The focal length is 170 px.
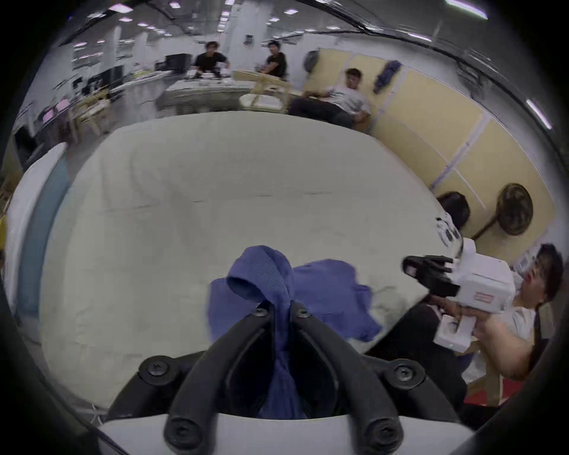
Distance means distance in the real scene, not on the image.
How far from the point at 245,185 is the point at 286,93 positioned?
106.7cm

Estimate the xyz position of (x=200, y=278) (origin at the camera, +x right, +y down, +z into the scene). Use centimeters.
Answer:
(-16.6, 9.8, 29.5)

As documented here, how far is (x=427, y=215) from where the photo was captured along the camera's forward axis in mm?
685

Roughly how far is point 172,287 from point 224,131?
2.190 feet

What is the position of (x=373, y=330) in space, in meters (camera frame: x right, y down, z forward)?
(0.173, 0.200, 0.261)

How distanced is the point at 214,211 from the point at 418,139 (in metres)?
1.801

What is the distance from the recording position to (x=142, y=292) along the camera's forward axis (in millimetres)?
239

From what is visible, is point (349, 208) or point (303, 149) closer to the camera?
point (349, 208)

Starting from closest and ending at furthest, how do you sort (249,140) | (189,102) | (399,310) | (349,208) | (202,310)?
1. (202,310)
2. (399,310)
3. (349,208)
4. (249,140)
5. (189,102)

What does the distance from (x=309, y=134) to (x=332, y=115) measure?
802 millimetres

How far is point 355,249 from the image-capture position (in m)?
0.431

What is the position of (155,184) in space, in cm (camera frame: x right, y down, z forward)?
(-37.8, -12.7, 38.6)

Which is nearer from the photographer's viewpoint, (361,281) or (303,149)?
(361,281)

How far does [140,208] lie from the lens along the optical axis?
0.332m

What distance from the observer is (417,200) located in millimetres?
738

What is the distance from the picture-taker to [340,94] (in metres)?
1.392

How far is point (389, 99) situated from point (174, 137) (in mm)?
2024

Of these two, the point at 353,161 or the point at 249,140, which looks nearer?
the point at 249,140

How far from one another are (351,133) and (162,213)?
1323 millimetres

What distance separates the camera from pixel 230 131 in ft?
2.133

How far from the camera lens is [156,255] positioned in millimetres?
289

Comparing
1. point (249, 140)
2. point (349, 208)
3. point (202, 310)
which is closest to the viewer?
point (202, 310)

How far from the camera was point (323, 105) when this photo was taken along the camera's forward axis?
136.8 centimetres
